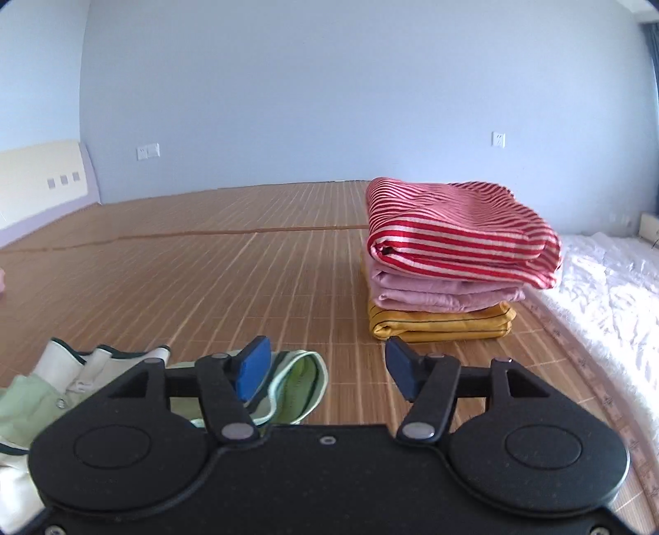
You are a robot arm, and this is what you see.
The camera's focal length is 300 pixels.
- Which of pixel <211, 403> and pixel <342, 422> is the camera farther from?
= pixel <342, 422>
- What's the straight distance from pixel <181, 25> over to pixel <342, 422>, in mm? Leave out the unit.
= 1982
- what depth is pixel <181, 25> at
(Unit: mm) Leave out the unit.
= 1182
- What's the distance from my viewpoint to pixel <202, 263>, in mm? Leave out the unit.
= 549
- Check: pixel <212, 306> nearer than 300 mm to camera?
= No.
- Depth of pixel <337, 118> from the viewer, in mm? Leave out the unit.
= 1414
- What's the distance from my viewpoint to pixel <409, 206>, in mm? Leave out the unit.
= 260
